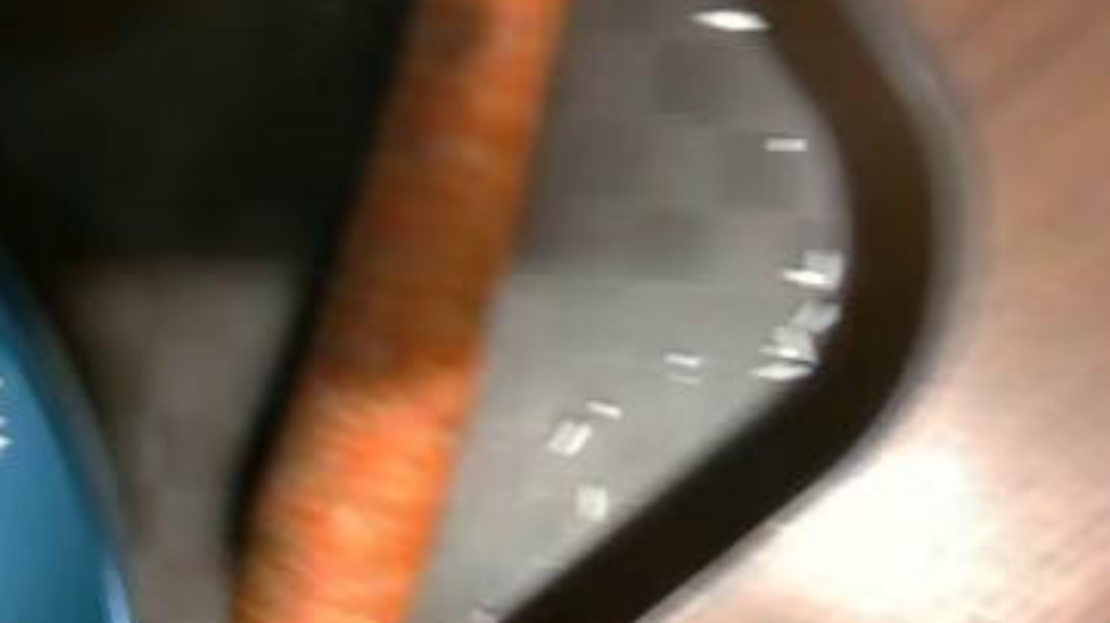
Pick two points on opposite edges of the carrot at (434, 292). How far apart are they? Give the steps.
Actual size ≈ 2.3 cm
Edge pixels: (335, 263), (488, 309)
Apparent size = √((488 - 335)² + (309 - 263)²) = 160 px
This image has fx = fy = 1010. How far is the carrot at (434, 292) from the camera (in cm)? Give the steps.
Distance from the camera = focal length × actual size / apparent size = 1010 × 2.3 / 160 = 14.5 cm
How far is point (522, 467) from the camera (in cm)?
16.8
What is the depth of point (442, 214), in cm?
13.6
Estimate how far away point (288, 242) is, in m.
0.150
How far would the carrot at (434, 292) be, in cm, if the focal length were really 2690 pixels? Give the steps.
Distance from the camera = focal length × actual size / apparent size = 2690 × 2.3 / 160 = 38.7 cm
